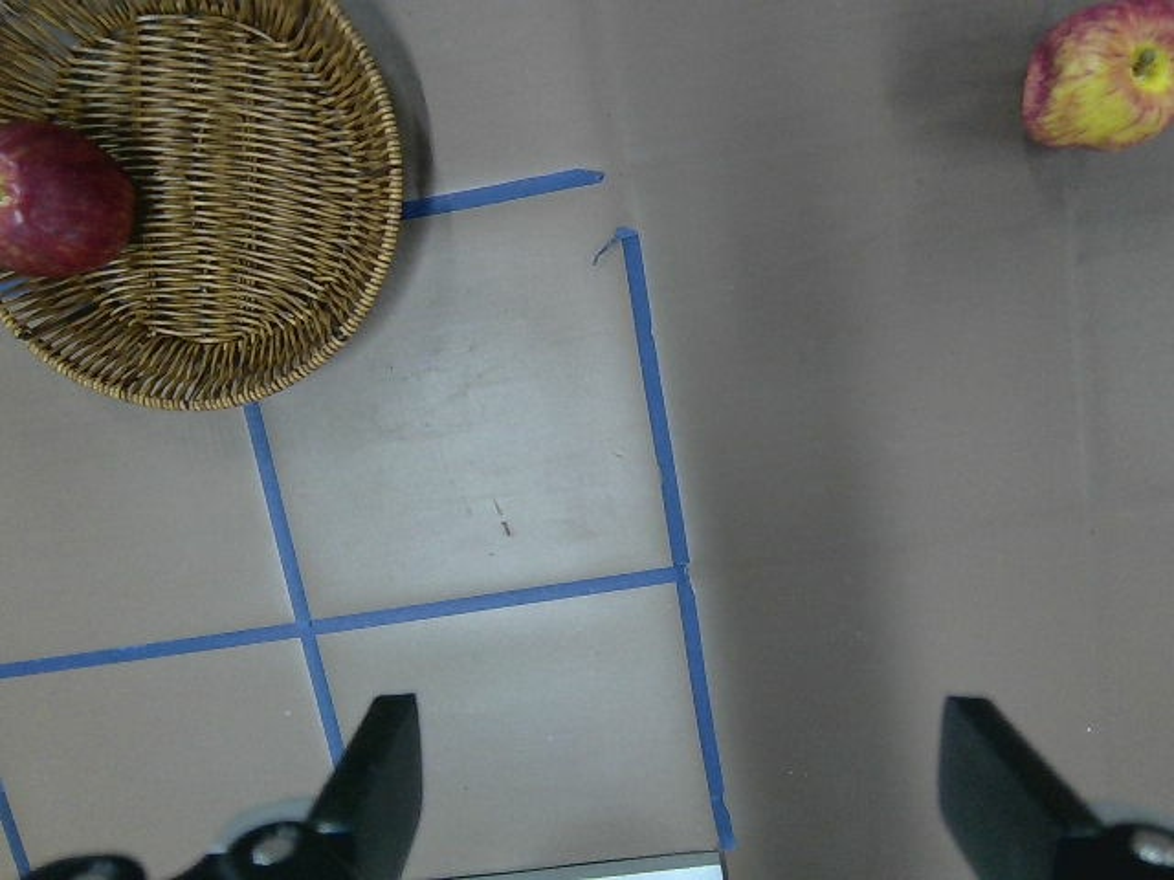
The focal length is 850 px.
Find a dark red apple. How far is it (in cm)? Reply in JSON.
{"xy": [66, 197], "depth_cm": 43.0}
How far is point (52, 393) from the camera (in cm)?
50.5
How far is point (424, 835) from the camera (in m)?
0.552
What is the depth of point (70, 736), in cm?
54.9
